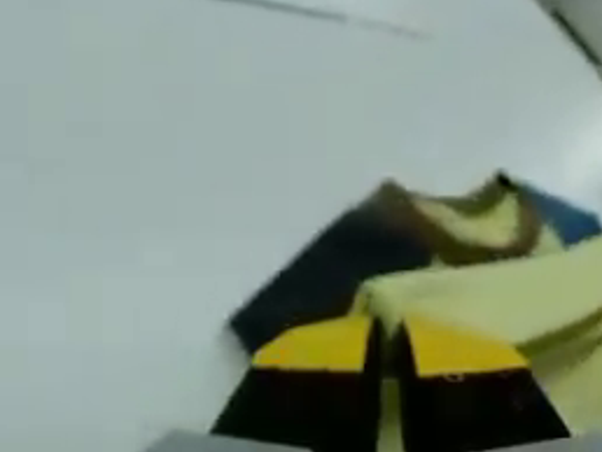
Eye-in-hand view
How far away from the viewer does the shirt located at x=318, y=273 sit? Tell me briefly. I'd estimate 21.0 cm.
How far away from the viewer does the surface at x=50, y=92 sit? Tell me briefly. I'd estimate 19.0 cm.
How far away from the viewer does the surface at x=299, y=133 sit? Tell me briefly. I'd estimate 25.8 cm.
How far away from the viewer does the surface at x=150, y=364 sit? Tell me briefly. I'd estimate 16.0 cm.
How far away from the viewer does the surface at x=134, y=129 sit? Tell me briefly. I'd estimate 20.6 cm.
How far away from the viewer does the surface at x=551, y=54 sit? Tell me briefly. I'd estimate 61.6 cm.
The surface at x=204, y=366 — depth? Tell me briefly. The depth is 16.9 cm.
Looking at this photo, what's the depth of the surface at x=141, y=241? Tell me briefly. The surface at x=141, y=241 sits about 18.2 cm away.
